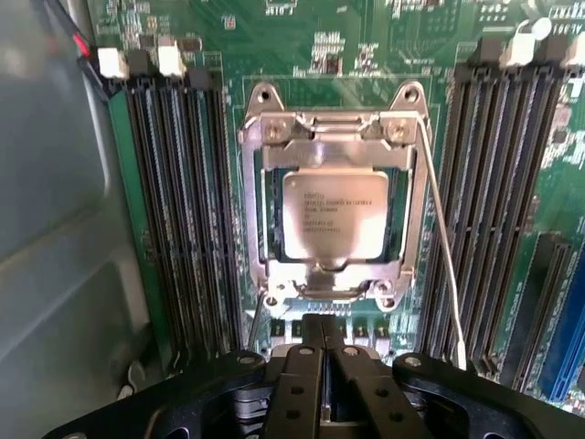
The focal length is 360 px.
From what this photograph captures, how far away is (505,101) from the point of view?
13.1cm

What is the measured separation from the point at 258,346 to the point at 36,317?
0.104 m

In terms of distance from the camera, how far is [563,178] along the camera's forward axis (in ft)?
0.482

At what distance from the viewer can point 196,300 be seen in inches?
6.87

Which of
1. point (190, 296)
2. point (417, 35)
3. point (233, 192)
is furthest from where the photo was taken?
point (190, 296)

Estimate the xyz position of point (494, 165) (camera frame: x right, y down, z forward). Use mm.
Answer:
(80, -23, 141)

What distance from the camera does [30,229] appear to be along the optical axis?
0.108 m

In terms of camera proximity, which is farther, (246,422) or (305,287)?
(305,287)

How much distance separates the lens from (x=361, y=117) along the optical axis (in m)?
0.136

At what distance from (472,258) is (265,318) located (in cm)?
10.0

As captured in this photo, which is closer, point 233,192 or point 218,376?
point 218,376

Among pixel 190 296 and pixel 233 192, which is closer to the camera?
pixel 233 192

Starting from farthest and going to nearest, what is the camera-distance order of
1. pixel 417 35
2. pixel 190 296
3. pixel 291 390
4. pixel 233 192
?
1. pixel 190 296
2. pixel 233 192
3. pixel 417 35
4. pixel 291 390

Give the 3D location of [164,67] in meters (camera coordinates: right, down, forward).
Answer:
(-0.042, -0.052, 0.119)

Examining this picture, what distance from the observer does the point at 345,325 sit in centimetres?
17.9

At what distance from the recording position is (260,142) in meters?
0.142

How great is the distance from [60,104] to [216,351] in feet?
0.429

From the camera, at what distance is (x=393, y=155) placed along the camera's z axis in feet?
0.454

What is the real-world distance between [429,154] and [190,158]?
9.5 cm

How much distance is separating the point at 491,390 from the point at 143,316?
15.7cm

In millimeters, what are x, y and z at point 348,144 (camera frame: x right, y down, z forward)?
(22, -30, 138)

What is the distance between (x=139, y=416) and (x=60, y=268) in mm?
70

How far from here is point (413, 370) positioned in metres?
0.098
